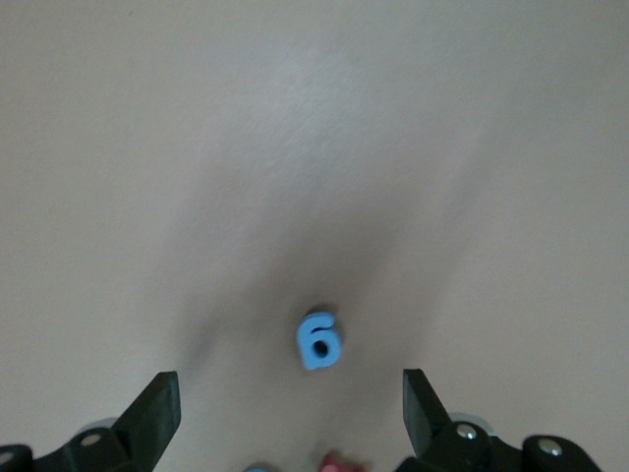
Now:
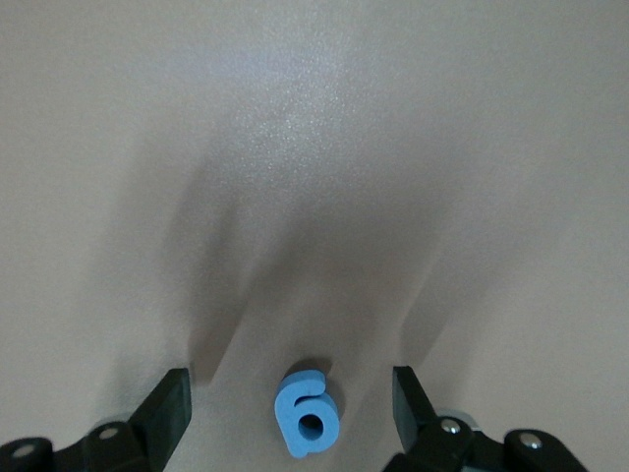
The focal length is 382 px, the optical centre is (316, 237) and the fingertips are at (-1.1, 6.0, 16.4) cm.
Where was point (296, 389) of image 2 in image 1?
[312, 323]
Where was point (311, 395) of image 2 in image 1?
[322, 327]
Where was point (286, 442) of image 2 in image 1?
[302, 359]
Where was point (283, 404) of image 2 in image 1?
[302, 332]
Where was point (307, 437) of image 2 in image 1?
[317, 356]
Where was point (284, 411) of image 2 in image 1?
[303, 337]
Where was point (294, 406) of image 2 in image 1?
[310, 334]
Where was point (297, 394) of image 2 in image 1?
[313, 326]
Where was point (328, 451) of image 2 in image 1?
[331, 367]
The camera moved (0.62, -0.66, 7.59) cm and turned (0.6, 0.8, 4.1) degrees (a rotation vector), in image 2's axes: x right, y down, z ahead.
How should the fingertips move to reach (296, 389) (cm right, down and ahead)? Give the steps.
Match in image 1: (312, 323)
Lens distortion: small
Without the rotation = (312, 323) rotated by (-0.6, -0.8, -4.1) degrees = (313, 327)
Parallax in y = 327 - 389 = -62 px
Pixels from centre = 327 - 237 = 90 px
Depth = (focal length * move down - pixels from centre * move ahead) / parallax = (382 * (-0.66) - 90 * 7.59) / (-62) = (-252.12 - 683.1) / (-62) = -935.22 / (-62) = 15.1 cm
Right of the camera = (x - centre x) * depth / focal length = (296 - 316) * 15.1 / 382 = -0.8 cm
Down from the camera = (y - centre y) * depth / focal length = (389 - 237) * 15.1 / 382 = 6.0 cm
From the fingertips = (right, down, depth) - fingertips = (-0.8, 6.0, 15.1) - (-1.1, 6.0, 16.4) = (0.3, 0.0, -1.3) cm
Between the fingers? yes
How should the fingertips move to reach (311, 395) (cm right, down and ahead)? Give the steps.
Match in image 1: (322, 327)
Lens distortion: small
Without the rotation = (322, 327) rotated by (-0.6, -0.8, -4.1) degrees = (323, 331)
Parallax in y = 331 - 395 = -64 px
Pixels from centre = 331 - 237 = 94 px
Depth = (focal length * move down - pixels from centre * move ahead) / parallax = (382 * (-0.66) - 94 * 7.59) / (-64) = (-252.12 - 713.46) / (-64) = -965.58 / (-64) = 15.1 cm
Right of the camera = (x - centre x) * depth / focal length = (311 - 316) * 15.1 / 382 = -0.2 cm
Down from the camera = (y - centre y) * depth / focal length = (395 - 237) * 15.1 / 382 = 6.2 cm
From the fingertips = (right, down, depth) - fingertips = (-0.2, 6.2, 15.1) - (-1.1, 6.0, 16.4) = (0.9, 0.2, -1.3) cm
Between the fingers? yes
